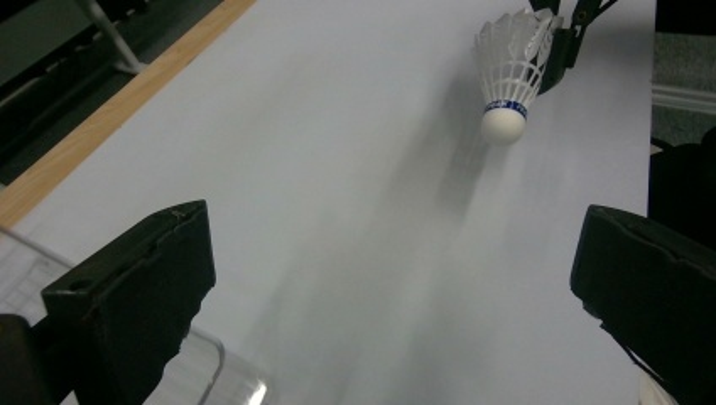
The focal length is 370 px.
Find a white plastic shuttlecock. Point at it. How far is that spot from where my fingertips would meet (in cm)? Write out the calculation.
Where the fingertips would meet: pixel (389, 227), depth ≈ 11.4 cm
White plastic shuttlecock: pixel (514, 41), depth ≈ 22.9 cm
Forward = object depth − fingertip depth = 22.9 − 11.4 = 11.5 cm
Right of the fingertips ≈ 8.8 cm
Down from the fingertips ≈ -10.9 cm
Straight-line distance = √(forward² + right² + down²) = √(11.5² + 8.8² + (-10.9)²) = 18.1 cm
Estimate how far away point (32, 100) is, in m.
1.41
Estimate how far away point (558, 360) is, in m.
0.21
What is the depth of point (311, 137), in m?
0.35
